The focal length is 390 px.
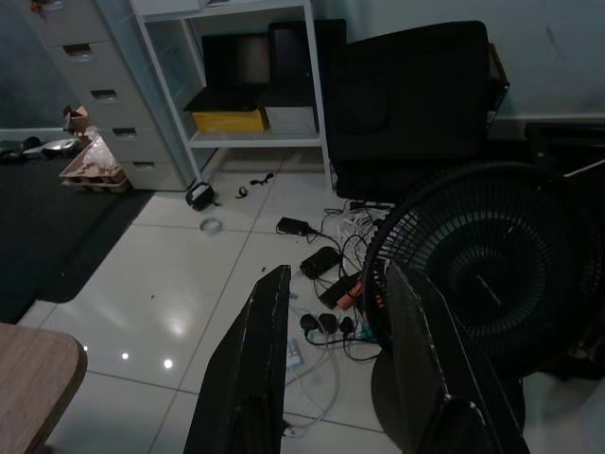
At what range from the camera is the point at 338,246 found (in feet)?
3.95

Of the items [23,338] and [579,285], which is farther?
[579,285]

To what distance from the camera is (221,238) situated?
4.301 ft

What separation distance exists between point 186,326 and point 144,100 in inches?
28.70

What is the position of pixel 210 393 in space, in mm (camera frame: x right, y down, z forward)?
(-18, 31, 71)

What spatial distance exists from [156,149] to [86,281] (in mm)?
506

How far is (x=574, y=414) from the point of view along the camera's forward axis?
2.898 ft

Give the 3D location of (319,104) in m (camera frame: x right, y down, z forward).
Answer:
(0.039, -0.370, 1.190)

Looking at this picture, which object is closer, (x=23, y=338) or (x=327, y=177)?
(x=23, y=338)

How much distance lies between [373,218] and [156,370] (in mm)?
773

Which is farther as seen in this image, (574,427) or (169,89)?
(169,89)

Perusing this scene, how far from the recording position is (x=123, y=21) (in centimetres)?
111.4

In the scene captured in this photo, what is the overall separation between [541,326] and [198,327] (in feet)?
2.72

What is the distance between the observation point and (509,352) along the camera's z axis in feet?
2.10

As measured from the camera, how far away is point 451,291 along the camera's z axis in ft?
2.03

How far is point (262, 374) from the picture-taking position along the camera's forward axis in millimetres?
70

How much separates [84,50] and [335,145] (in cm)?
79.7

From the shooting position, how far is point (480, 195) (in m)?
0.55

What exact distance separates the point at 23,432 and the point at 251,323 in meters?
0.30

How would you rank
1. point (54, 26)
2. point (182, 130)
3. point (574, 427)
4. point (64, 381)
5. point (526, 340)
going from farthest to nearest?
point (182, 130) → point (54, 26) → point (574, 427) → point (526, 340) → point (64, 381)

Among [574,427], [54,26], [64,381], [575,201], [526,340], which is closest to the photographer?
[64,381]

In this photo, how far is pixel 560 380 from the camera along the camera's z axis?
933mm

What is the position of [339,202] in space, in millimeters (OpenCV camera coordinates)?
(116, -74, 1337)
